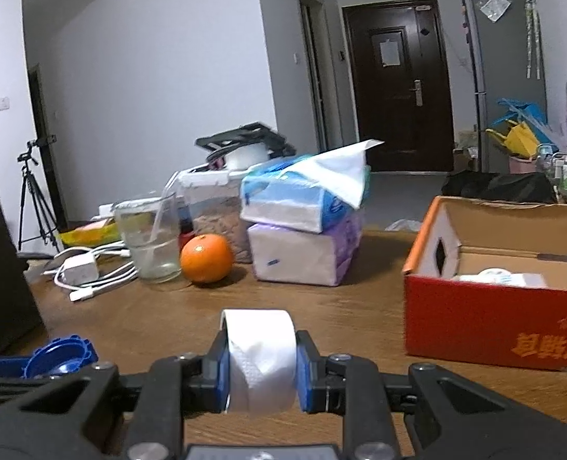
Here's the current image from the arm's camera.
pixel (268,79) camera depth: 2.66 m
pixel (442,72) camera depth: 4.08 m
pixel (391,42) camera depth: 4.20 m
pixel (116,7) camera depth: 2.89 m
